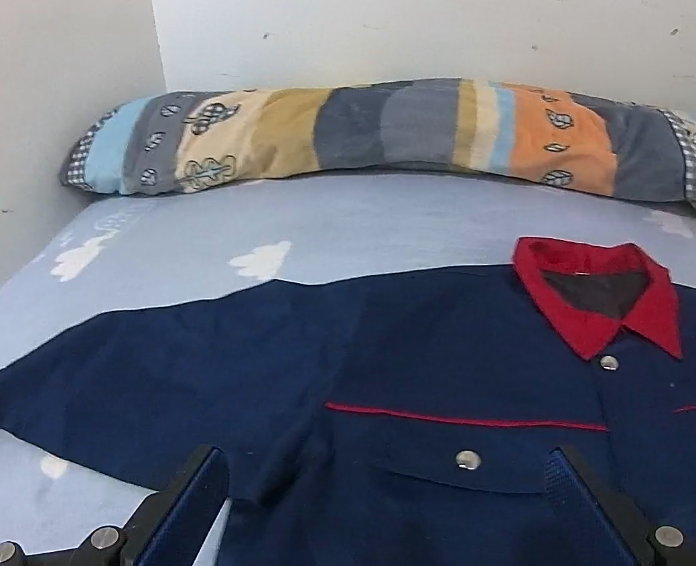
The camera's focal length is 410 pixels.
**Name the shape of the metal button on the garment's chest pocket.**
Round

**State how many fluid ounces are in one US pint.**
16 US fluid ounces

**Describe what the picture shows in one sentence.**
A navy garment with a red collar and red piping lies spread on a light blue surface with white patches, with a long multicoloured bolster behind it against a pale wall and two gripper fingers in the foreground.

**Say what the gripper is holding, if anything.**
It isn't holding anything.

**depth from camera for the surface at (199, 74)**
The distance between the lens and the surface at (199, 74) is 1071mm.

